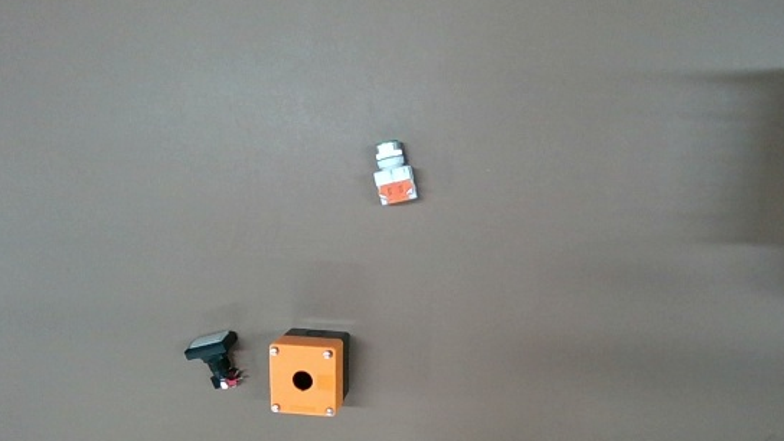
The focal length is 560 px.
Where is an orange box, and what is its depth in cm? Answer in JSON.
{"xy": [310, 361], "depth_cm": 58.6}
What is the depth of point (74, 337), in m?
0.668
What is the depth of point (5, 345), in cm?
67.6
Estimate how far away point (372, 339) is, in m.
0.641
